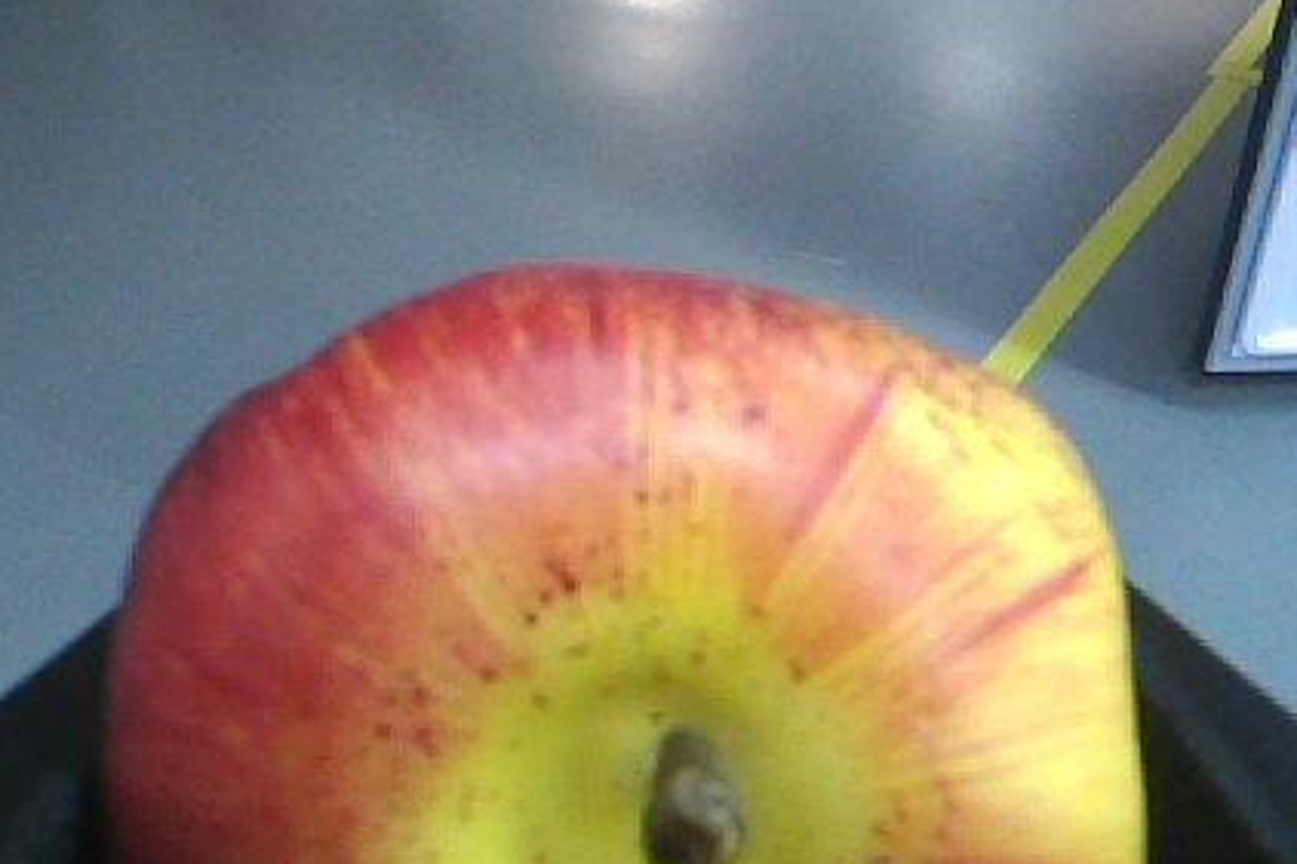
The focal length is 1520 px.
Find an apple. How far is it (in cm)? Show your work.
Location: (619, 656)
Endpoints: (112, 670), (1129, 670)
Size in the image = 1129 - 112 = 1017 px
Actual size ≈ 6.0 cm
Depth = focal length × actual size / size in the image = 1520 × 6.0 / 1017 = 9.0 cm
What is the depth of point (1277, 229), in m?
1.673
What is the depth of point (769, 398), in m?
0.091
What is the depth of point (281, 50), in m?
2.646
